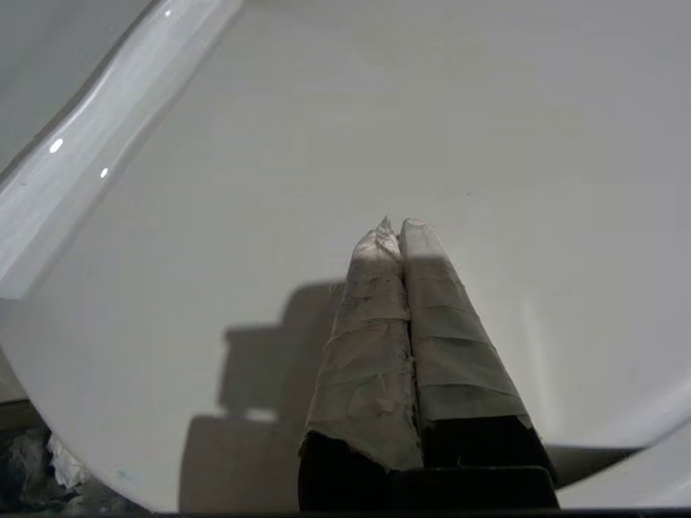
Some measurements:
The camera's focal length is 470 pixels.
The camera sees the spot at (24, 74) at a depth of 402 millimetres.
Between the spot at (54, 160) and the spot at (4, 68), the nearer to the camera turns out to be the spot at (4, 68).
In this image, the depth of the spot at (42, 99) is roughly 435 millimetres.
